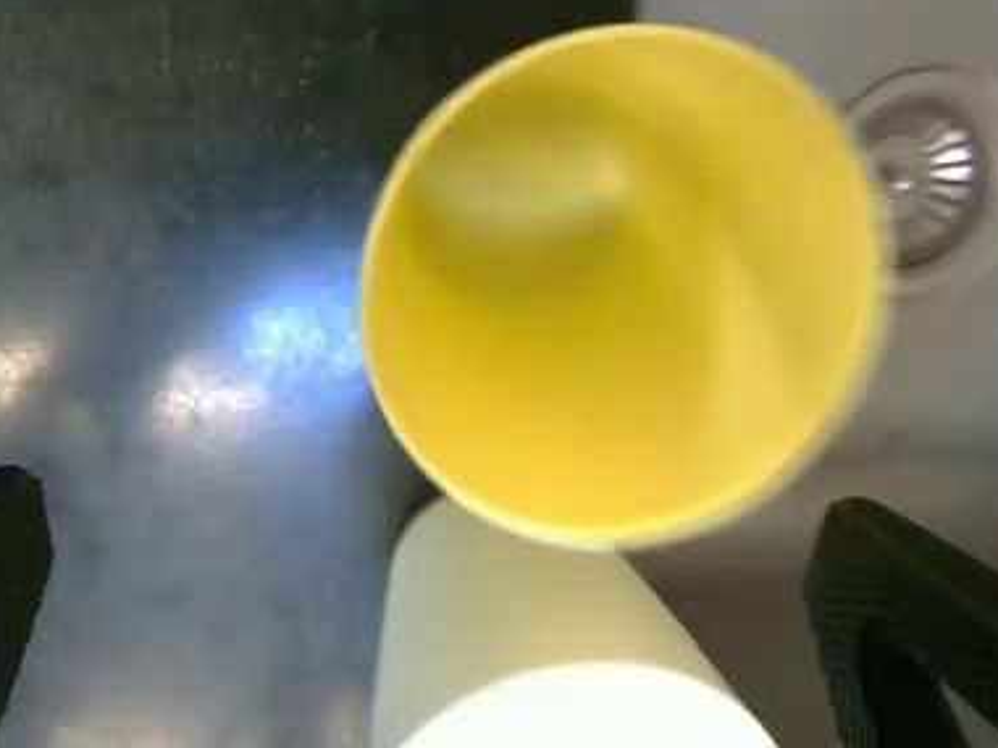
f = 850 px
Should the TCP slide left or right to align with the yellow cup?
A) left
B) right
B

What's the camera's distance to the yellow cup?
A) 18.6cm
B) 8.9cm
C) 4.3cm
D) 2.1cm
A

